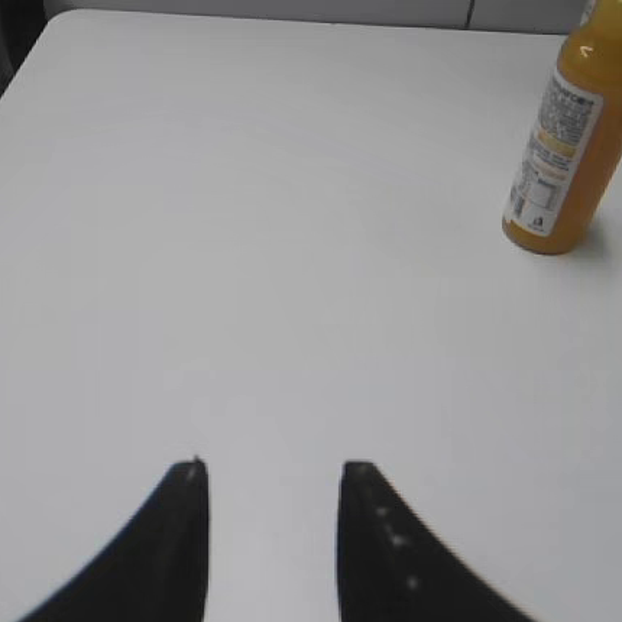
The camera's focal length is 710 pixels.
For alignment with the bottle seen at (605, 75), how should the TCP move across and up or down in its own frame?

17.8 cm right, 6.4 cm up

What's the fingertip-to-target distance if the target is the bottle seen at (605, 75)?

35.5 cm

